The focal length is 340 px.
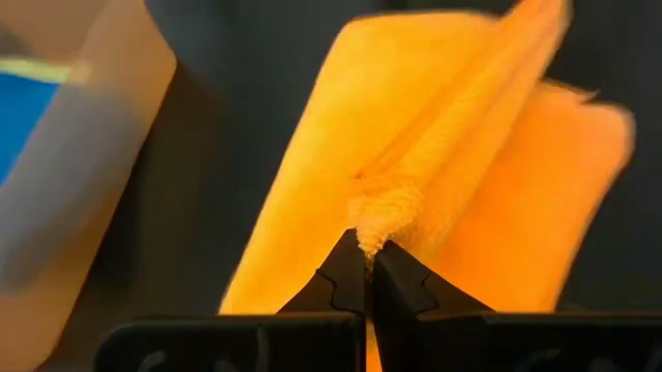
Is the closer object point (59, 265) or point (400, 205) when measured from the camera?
point (400, 205)

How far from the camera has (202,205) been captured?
8.27 inches

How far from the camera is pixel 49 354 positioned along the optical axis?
0.632ft

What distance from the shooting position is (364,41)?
211 mm

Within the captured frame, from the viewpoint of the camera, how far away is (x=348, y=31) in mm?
219

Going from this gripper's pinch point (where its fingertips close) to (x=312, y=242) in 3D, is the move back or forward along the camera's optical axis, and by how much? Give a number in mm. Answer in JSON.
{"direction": "forward", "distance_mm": 66}

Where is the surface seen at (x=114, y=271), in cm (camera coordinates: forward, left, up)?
(20.8, 13.8, -5.2)

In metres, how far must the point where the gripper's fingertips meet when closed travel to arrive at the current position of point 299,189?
0.086

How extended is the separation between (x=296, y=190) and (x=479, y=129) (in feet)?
0.323

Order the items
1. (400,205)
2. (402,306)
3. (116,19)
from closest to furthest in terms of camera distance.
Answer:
(402,306) → (400,205) → (116,19)

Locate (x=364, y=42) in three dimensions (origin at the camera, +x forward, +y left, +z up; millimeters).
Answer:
(211, -20, 92)

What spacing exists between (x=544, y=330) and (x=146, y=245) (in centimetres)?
22.4

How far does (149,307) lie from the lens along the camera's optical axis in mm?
194

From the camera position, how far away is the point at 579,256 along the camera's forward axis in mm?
152

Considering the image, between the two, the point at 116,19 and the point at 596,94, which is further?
the point at 116,19

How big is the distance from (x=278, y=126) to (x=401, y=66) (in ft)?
0.279

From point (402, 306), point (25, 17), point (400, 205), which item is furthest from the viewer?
point (25, 17)

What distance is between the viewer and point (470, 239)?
163mm

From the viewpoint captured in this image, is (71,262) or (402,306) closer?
(402,306)

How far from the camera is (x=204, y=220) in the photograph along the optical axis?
20.6 cm

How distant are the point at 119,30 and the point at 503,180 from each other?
0.794 ft

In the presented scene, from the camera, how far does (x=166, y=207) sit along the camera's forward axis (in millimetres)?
216

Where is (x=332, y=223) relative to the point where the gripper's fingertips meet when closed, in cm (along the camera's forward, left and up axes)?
(6.7, 1.1, 0.1)

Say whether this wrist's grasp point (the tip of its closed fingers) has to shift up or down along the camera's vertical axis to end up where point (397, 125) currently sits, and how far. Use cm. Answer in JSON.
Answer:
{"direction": "up", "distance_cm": 5.5}

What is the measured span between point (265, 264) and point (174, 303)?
0.063m

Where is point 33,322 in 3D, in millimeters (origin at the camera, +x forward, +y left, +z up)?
(178, 161, -72)

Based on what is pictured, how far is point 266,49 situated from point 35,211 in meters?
0.172
